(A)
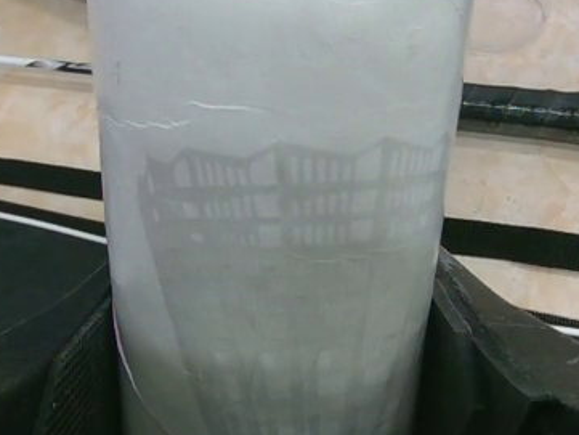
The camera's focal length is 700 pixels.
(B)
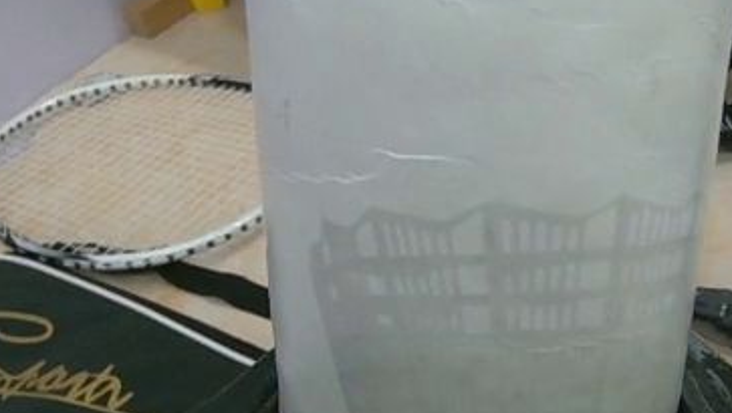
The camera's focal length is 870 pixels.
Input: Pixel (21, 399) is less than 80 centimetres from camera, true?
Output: Yep.
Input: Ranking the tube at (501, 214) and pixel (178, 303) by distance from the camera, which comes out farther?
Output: Pixel (178, 303).
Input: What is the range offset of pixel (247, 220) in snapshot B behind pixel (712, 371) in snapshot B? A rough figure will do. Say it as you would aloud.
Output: Forty-two centimetres.
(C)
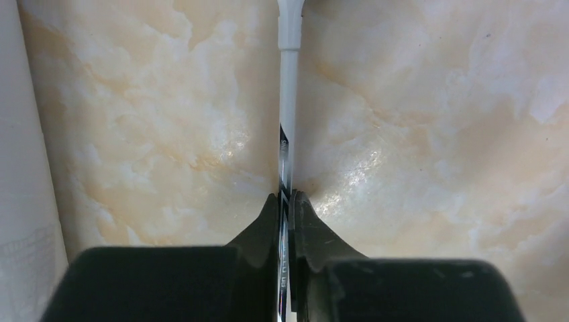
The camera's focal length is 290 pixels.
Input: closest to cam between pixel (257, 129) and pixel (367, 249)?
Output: Pixel (257, 129).
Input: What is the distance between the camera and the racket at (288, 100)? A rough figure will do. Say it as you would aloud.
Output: Thirteen centimetres.
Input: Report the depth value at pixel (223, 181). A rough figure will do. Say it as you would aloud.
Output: Fifteen centimetres.
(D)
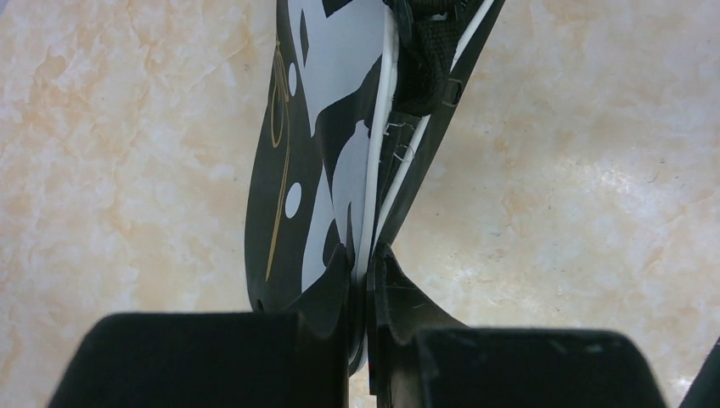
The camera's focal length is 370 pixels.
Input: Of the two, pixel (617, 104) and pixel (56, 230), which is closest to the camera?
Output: Pixel (617, 104).
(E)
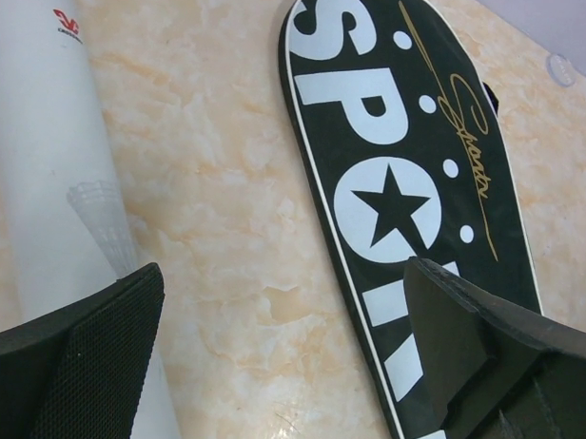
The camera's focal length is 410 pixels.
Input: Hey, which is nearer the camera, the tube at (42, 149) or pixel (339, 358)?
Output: The tube at (42, 149).
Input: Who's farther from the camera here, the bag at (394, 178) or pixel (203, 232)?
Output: The bag at (394, 178).
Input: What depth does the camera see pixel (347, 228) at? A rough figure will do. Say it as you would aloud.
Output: Thirty-four centimetres.
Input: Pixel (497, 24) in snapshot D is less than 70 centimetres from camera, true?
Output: Yep.
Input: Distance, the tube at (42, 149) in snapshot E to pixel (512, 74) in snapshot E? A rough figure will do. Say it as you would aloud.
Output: Fifty-three centimetres.
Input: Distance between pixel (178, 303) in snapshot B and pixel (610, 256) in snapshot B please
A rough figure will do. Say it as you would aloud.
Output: Forty-two centimetres.
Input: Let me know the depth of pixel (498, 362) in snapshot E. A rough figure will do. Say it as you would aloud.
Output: Eight centimetres.
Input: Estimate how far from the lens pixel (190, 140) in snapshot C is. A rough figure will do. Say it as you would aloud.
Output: Fourteen centimetres.
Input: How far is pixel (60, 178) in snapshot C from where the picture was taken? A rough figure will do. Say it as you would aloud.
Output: Fifteen centimetres.
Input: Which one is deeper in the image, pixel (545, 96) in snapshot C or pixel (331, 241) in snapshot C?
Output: Pixel (545, 96) in snapshot C.
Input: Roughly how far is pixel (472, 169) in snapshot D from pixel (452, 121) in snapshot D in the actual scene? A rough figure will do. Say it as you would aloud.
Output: Four centimetres.
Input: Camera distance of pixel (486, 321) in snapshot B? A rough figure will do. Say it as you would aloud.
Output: Eight centimetres.
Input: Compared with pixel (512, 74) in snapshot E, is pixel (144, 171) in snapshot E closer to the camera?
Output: Yep.
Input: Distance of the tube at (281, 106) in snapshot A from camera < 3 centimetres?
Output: Nope.
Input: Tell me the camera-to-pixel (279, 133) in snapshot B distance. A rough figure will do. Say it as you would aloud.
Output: Nine centimetres.
